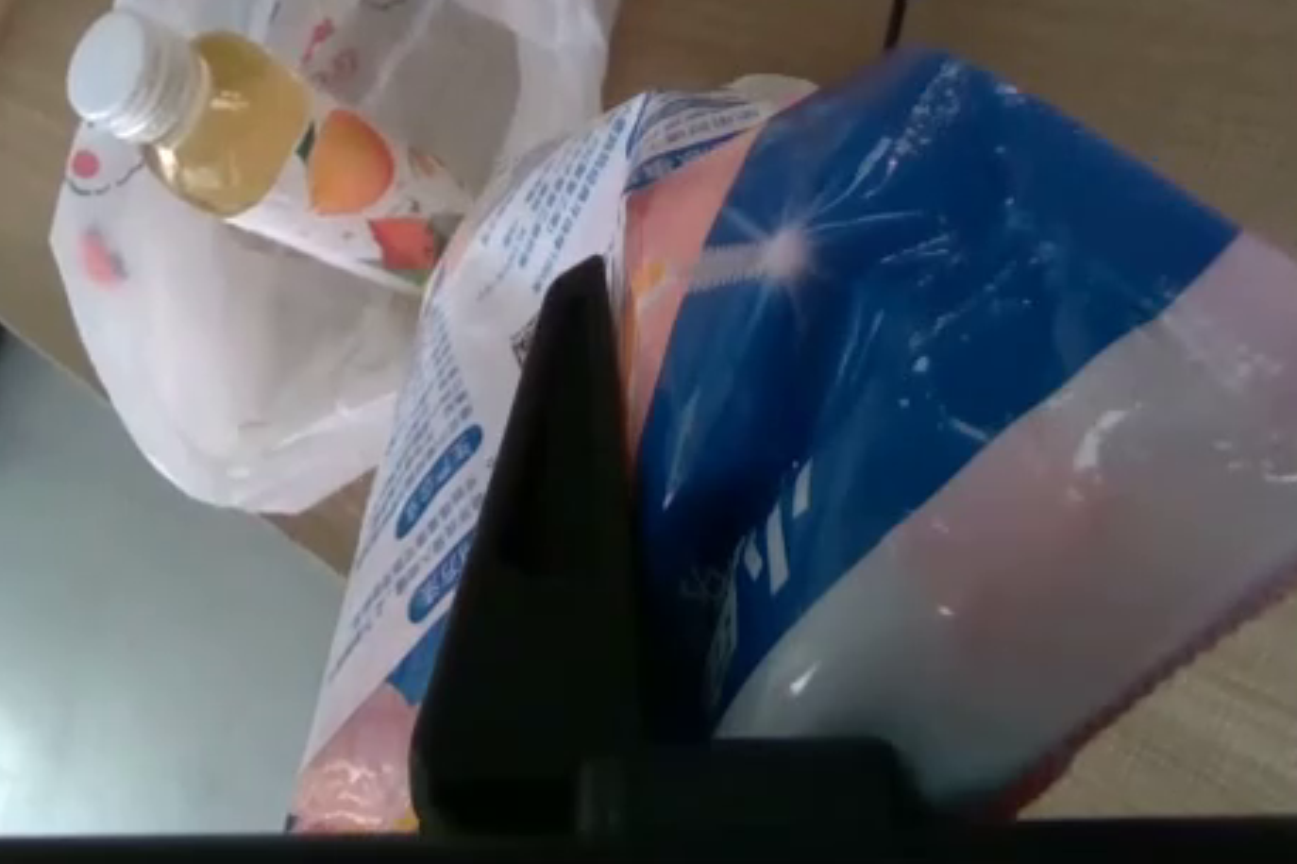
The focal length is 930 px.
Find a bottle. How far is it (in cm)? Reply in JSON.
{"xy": [259, 151], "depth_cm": 32.2}
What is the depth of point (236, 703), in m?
1.383
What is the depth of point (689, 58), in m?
0.390
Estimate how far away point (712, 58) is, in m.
0.385
